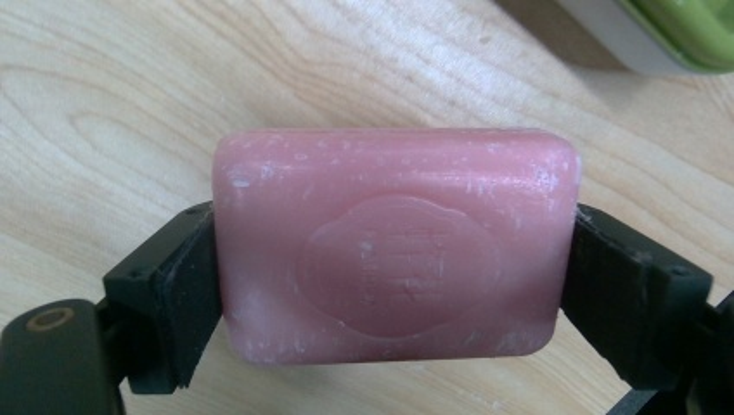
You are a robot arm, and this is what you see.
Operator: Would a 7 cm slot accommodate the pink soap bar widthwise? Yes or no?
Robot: Yes
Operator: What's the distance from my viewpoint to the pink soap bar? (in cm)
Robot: 6.8
